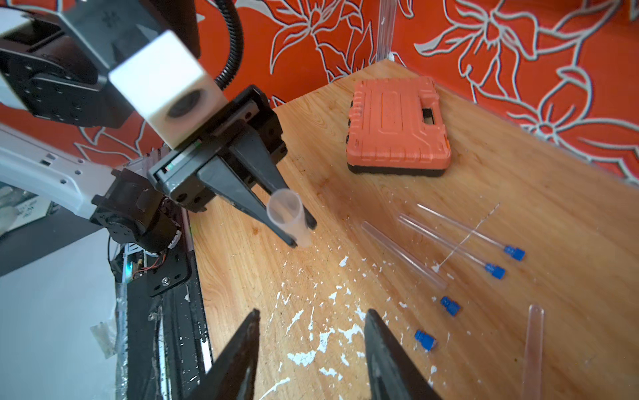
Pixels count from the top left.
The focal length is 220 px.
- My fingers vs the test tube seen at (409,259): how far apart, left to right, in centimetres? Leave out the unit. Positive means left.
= -15.1
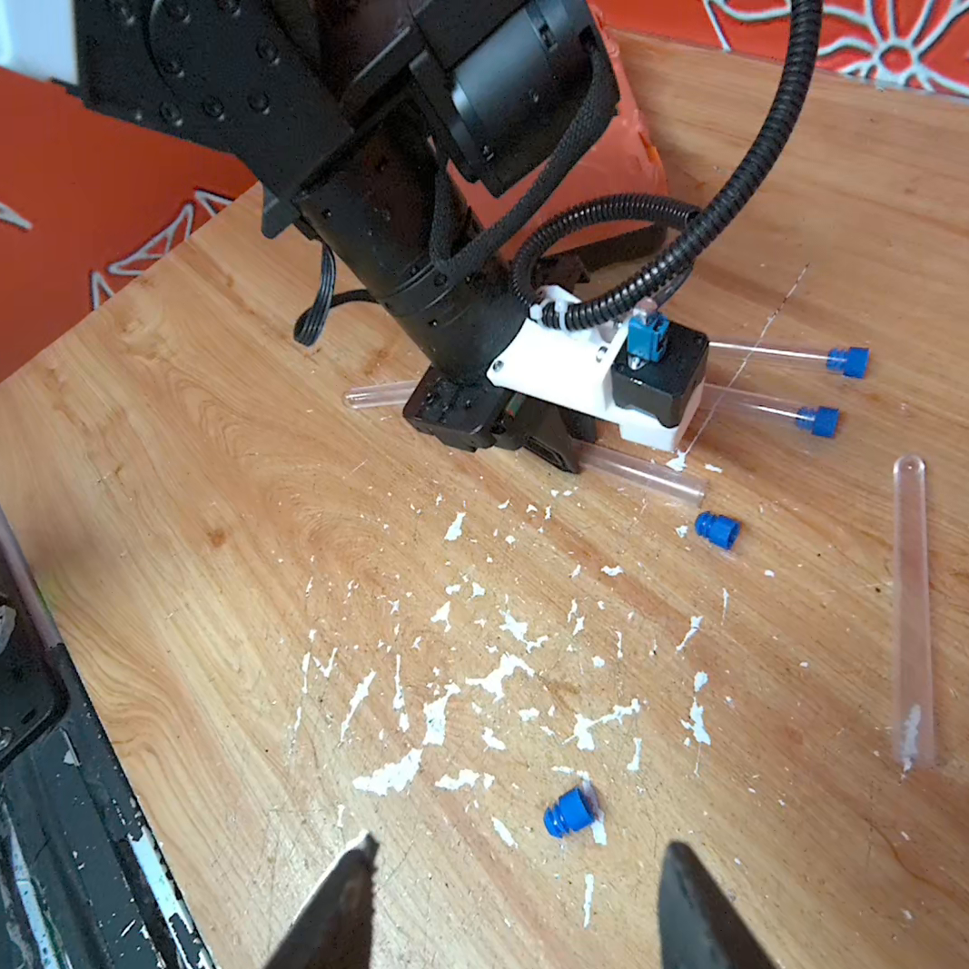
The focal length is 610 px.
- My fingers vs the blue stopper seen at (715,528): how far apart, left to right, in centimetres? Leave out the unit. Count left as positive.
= -10.3
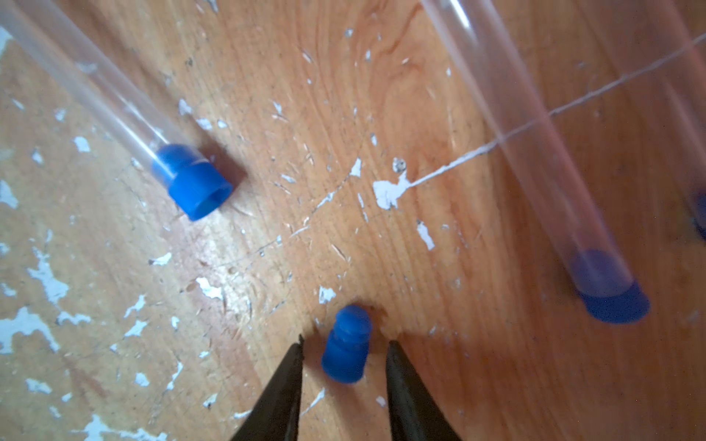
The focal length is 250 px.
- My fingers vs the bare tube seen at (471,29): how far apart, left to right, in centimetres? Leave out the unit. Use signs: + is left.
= -4.1
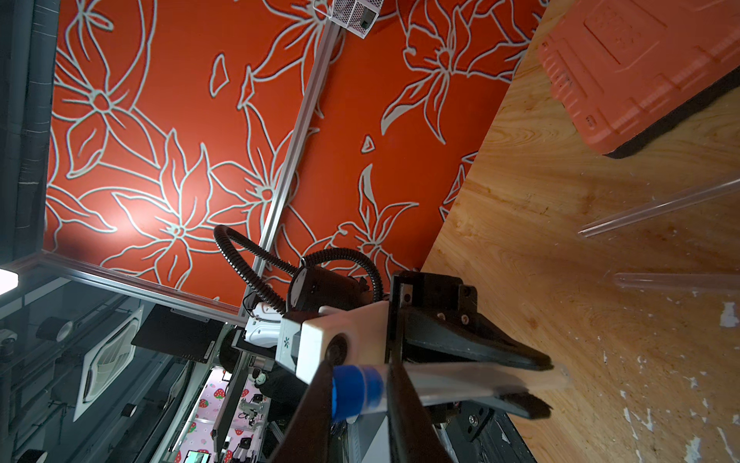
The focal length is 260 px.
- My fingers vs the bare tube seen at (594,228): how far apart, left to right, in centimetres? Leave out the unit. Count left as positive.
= -28.4
